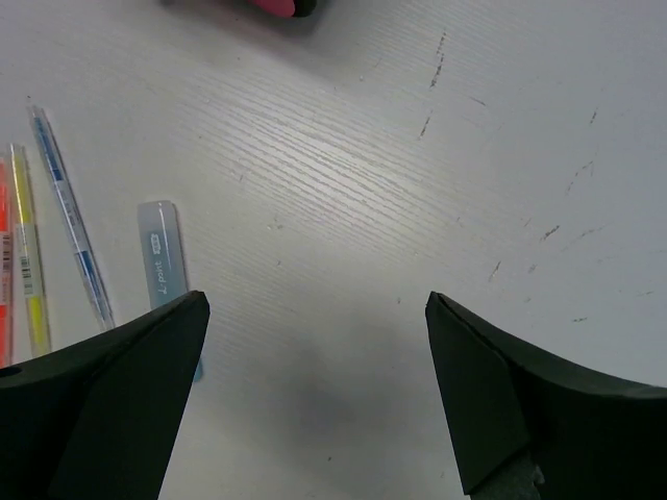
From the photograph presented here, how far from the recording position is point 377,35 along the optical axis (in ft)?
0.865

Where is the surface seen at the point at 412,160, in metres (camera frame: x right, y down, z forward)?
(0.051, -0.062, 0.265)

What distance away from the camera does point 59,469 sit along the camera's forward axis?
0.071 meters

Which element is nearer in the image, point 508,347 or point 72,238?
point 508,347

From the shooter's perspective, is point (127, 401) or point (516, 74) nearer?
point (127, 401)

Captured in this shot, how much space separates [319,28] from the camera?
0.866 ft

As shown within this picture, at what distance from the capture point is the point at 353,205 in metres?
0.266

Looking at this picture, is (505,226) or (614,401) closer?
(614,401)

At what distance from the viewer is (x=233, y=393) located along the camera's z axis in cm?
26.9

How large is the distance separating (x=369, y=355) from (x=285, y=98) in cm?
17.7

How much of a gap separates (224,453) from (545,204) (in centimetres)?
26.8

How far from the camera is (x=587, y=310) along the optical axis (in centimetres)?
26.6

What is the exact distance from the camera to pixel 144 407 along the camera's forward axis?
101 millimetres

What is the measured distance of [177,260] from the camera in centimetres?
26.6

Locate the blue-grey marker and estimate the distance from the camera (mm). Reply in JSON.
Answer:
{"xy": [162, 255], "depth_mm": 264}

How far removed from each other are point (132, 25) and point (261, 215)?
15.1 cm

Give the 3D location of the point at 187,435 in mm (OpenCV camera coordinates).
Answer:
(-98, 120, 271)

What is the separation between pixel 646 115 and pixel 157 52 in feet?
1.059
